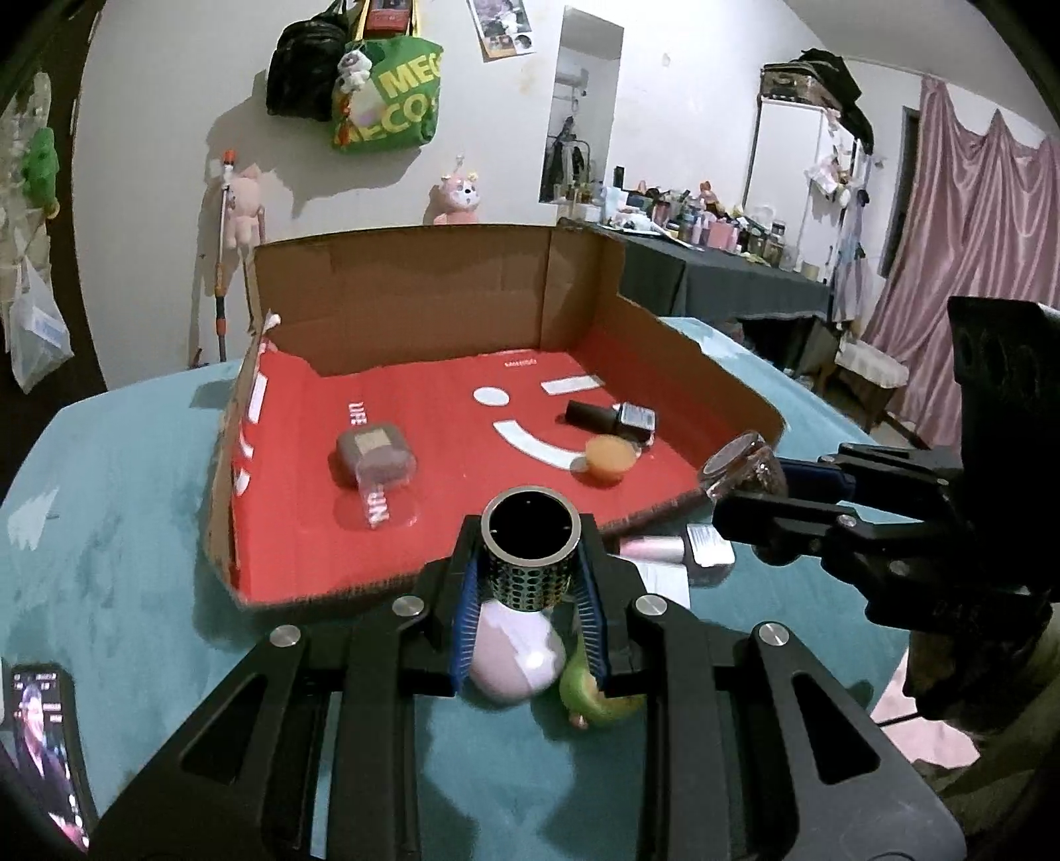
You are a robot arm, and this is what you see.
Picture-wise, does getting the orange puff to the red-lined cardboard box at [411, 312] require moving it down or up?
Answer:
Up
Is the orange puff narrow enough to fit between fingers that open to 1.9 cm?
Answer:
No
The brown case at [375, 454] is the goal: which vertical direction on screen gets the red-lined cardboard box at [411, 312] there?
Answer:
Down
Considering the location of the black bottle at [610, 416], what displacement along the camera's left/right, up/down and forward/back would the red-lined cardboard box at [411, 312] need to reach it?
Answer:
17.7 cm right, then 10.0 cm down, then 3.8 cm back
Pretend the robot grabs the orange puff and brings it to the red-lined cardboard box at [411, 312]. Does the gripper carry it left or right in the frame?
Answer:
Left
